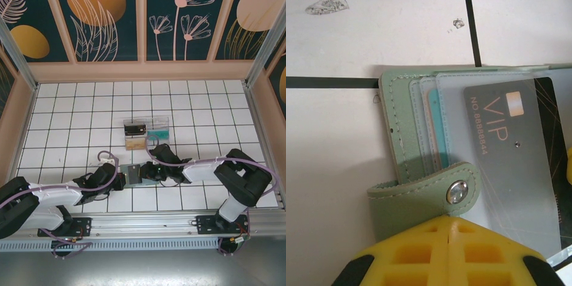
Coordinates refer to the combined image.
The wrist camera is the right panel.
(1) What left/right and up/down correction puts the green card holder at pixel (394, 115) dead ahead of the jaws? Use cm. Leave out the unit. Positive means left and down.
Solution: (2.0, -4.1)
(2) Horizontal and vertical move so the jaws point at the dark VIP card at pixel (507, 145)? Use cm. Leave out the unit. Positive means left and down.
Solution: (-2.7, -2.1)
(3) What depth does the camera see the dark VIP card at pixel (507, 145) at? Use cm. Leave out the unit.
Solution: 11.0
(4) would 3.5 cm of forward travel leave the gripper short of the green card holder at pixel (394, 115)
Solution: no
